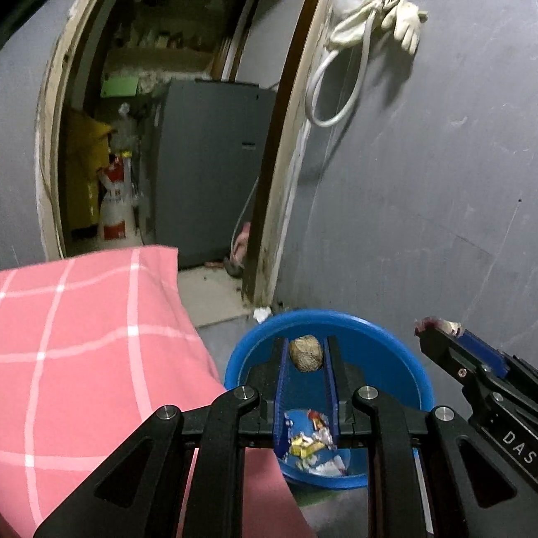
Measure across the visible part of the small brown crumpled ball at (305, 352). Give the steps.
Physical span ≈ 1.8 cm
Edges: (301, 336), (311, 372)
Span in the image = √((311 − 301)² + (372 − 336)²) = 37 px
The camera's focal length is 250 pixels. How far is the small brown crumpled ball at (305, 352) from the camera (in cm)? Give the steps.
Depth = focal length × physical span ÷ span in the image = 250 × 1.8 ÷ 37 = 12.2 cm
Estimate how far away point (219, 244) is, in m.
1.16
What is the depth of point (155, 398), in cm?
13.2
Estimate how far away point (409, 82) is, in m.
0.48
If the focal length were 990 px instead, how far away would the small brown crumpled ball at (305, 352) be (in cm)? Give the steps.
Depth = focal length × physical span ÷ span in the image = 990 × 1.8 ÷ 37 = 48.2 cm
